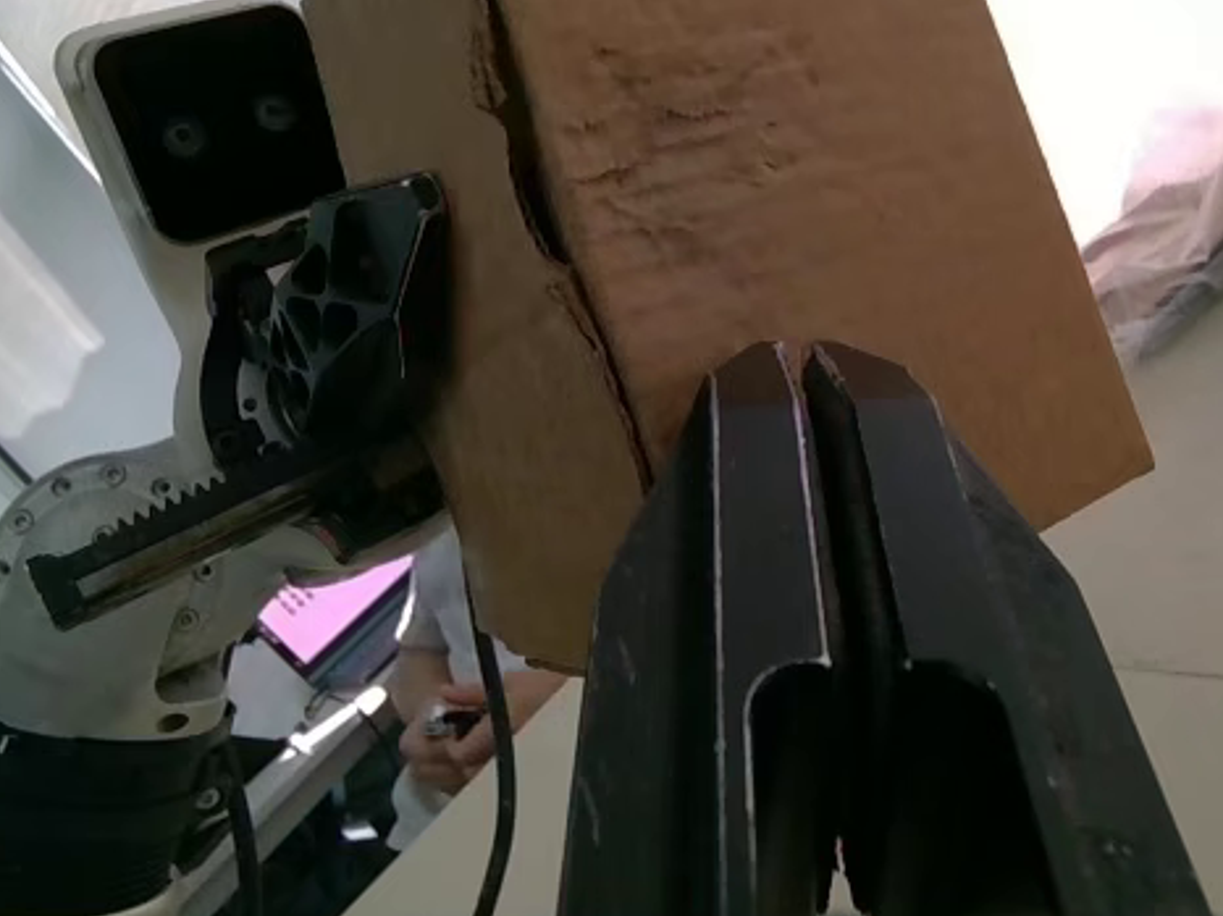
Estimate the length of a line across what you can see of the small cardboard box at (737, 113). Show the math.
Real span: about 7.2 cm
Endpoints: (453, 201), (995, 35)
Apparent span = sqrt((995 - 453)^2 + (201 - 35)^2) = 567 px
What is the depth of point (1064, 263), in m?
0.131
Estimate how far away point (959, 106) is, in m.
0.128
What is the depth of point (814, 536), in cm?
6.7
